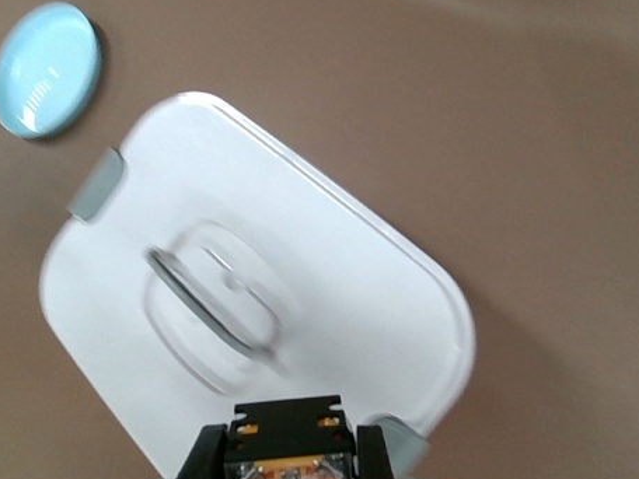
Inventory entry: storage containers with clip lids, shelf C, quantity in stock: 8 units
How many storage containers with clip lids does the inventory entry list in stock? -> The entry lists 8 units in stock.
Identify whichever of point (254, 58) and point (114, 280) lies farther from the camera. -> point (254, 58)
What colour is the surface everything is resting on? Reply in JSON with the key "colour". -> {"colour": "brown"}
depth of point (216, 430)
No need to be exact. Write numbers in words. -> fifteen centimetres
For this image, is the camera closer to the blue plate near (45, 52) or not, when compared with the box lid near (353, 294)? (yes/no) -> no
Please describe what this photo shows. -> A large white lidded container with a handle on top sits on a plain brown surface. A small light blue dish lies near the top left corner, partly out of frame. Part of a black gripper is visible at the bottom edge.
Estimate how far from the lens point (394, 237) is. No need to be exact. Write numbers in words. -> thirty-five centimetres
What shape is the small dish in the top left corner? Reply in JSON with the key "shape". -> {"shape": "round"}
